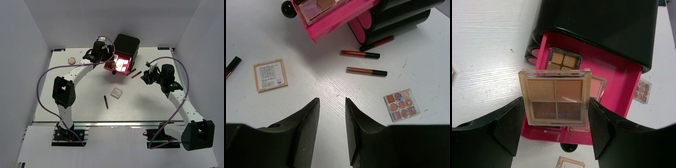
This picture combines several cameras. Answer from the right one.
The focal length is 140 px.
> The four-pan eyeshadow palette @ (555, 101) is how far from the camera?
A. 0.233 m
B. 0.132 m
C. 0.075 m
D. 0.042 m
B. 0.132 m
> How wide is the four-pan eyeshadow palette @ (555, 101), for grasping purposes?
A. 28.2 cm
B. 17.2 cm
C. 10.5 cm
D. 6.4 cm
D. 6.4 cm
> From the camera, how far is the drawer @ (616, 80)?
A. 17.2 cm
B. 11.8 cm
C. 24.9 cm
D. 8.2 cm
C. 24.9 cm
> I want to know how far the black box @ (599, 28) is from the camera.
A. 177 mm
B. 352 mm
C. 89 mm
A. 177 mm
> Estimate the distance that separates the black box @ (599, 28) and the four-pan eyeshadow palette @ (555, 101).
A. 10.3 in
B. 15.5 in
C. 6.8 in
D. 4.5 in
D. 4.5 in
